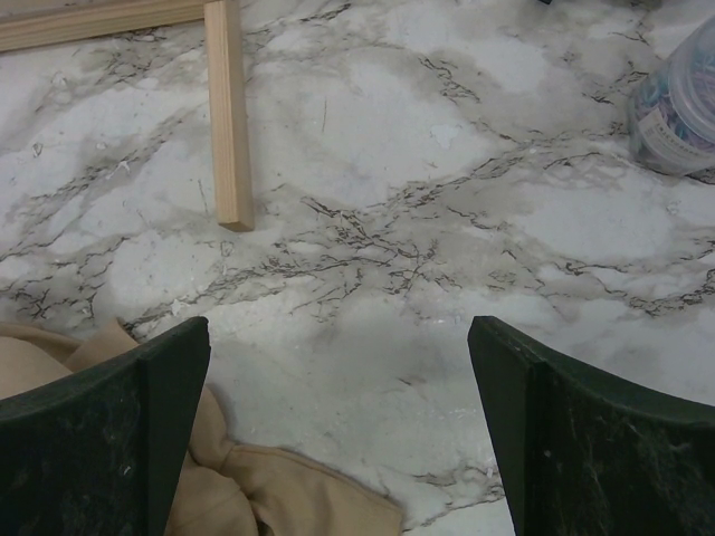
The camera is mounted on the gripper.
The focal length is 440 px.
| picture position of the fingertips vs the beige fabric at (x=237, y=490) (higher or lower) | higher |
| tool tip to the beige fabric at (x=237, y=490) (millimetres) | 142 |
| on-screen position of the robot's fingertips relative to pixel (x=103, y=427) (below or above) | above |
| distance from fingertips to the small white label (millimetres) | 181 |
